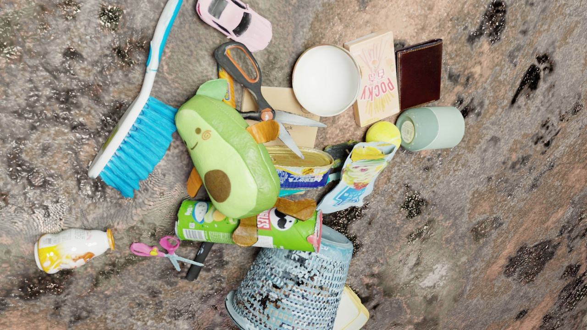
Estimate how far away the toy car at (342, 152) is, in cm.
79.0
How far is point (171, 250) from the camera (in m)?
0.733
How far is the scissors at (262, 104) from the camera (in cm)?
65.1
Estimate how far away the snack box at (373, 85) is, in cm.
74.8
